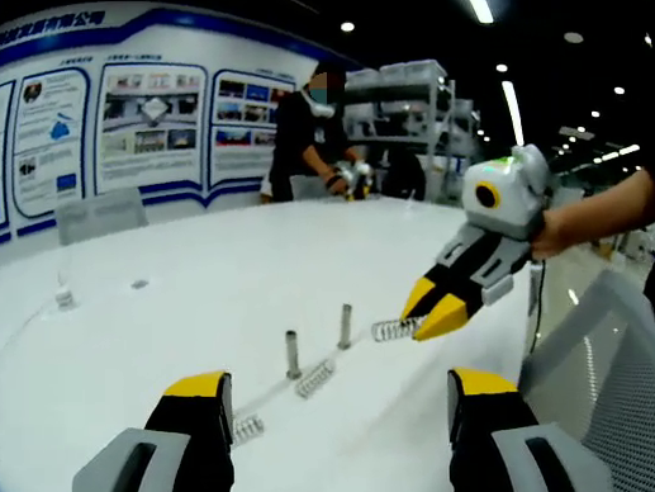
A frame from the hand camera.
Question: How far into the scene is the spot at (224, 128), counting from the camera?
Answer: Around 83.7 inches.

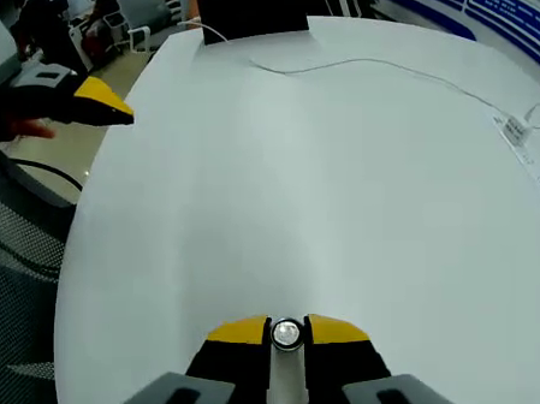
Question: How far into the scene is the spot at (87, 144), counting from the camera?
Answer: Around 64.4 inches.

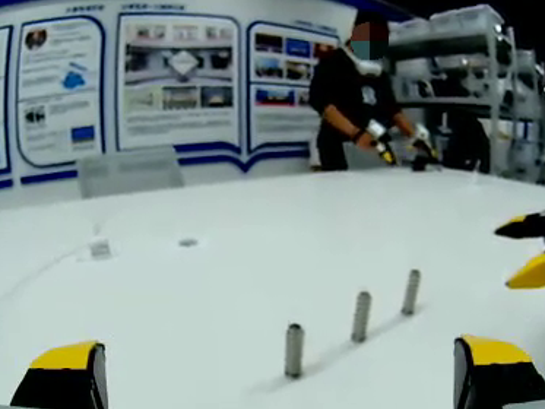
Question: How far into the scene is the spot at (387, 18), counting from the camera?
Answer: Around 113.9 inches.

